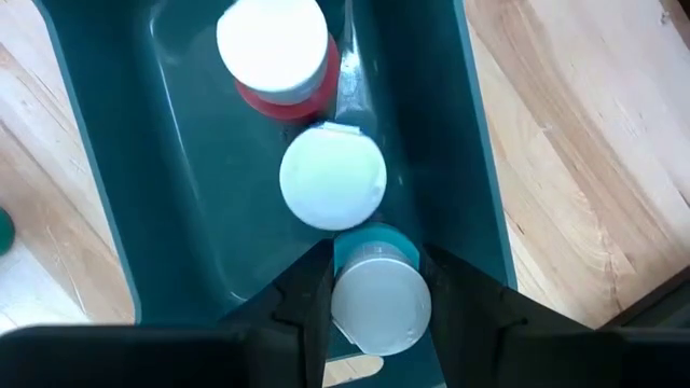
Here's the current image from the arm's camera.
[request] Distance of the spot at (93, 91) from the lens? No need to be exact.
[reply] 139mm
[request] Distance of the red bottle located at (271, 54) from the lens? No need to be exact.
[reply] 81mm
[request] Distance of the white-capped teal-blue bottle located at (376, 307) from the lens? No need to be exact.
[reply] 87mm
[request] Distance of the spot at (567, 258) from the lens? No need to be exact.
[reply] 198mm
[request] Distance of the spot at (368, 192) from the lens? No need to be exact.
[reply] 83mm
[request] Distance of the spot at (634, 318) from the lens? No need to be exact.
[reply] 194mm
